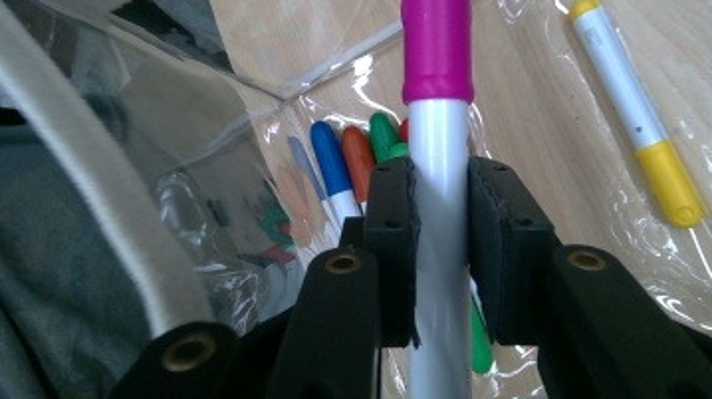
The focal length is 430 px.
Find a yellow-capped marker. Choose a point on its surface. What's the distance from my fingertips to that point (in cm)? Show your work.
Where the fingertips would meet: pixel (435, 193), depth ≈ 11.2 cm
Yellow-capped marker: pixel (669, 179), depth ≈ 22.0 cm
Ahead = object depth - fingertip depth = 22.0 - 11.2 = 10.8 cm
Right of the fingertips ≈ 12.9 cm
Down from the fingertips ≈ 0.1 cm
Distance = sqrt(ahead^2 + right^2 + down^2) = sqrt(10.8^2 + 12.9^2 + 0.1^2) = 16.8 cm
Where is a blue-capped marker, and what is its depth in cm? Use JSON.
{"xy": [324, 141], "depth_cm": 25.8}
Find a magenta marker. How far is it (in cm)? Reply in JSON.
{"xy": [435, 10], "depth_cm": 9.7}
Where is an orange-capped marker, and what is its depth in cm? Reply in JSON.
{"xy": [357, 149], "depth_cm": 25.5}
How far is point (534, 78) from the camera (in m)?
0.252
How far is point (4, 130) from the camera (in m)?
0.308
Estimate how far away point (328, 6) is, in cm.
28.0
